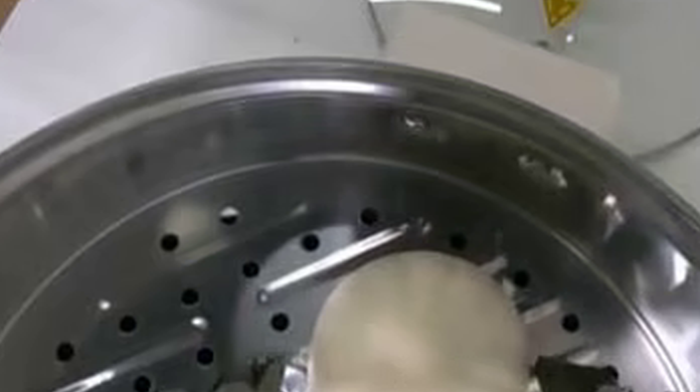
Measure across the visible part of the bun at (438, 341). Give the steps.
True span ≈ 7.3 cm
Opposite edges: (312, 341), (526, 341)
Span in pixels = 526 - 312 = 214 px
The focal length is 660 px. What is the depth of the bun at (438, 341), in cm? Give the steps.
Depth = focal length · true span / span in pixels = 660 · 7.3 / 214 = 22.5 cm
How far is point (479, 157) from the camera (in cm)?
23.0
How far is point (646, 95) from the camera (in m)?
0.422
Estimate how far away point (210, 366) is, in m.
0.240
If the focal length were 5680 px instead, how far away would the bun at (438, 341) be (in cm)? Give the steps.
Depth = focal length · true span / span in pixels = 5680 · 7.3 / 214 = 193.8 cm
